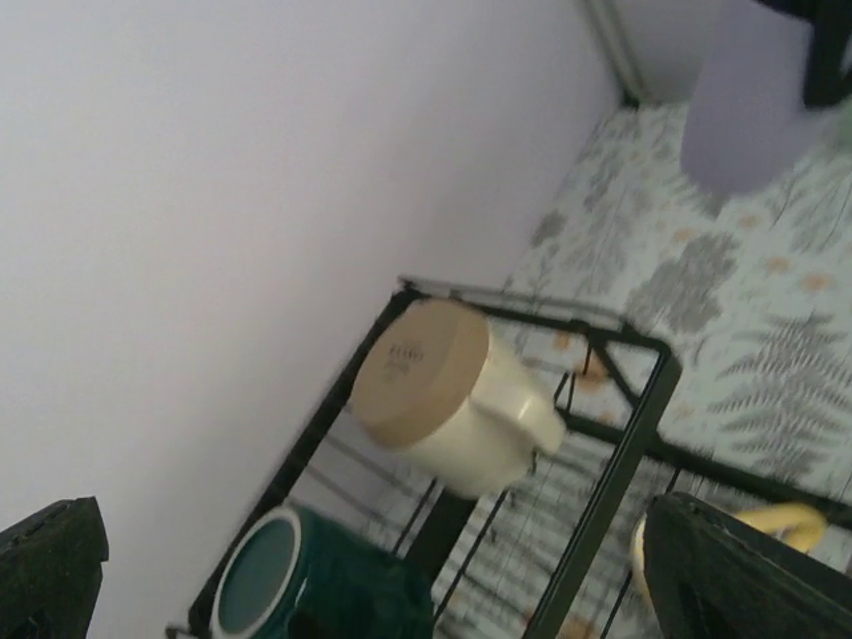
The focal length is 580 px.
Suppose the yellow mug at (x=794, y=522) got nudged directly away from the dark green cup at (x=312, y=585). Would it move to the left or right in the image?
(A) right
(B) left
A
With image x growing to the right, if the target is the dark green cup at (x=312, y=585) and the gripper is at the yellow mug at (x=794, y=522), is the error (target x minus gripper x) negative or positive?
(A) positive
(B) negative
B
